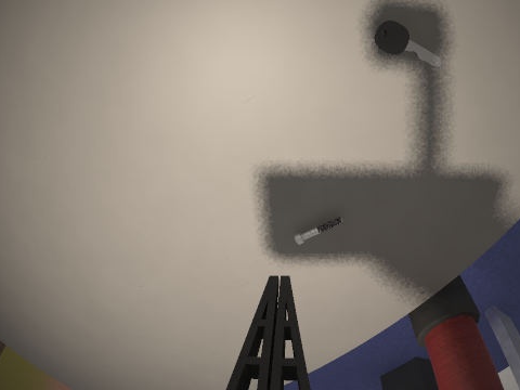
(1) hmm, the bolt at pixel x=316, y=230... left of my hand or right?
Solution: Easy: right.
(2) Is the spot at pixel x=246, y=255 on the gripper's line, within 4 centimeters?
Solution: No
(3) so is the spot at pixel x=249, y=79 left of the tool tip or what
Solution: Yes
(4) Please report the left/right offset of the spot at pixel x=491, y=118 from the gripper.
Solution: Just about 15.7 centimeters right.
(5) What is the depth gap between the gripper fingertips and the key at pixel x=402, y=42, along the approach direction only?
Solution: Roughly 10.5 centimeters.
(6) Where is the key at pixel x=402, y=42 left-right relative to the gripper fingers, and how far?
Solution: About 7.3 centimeters right.
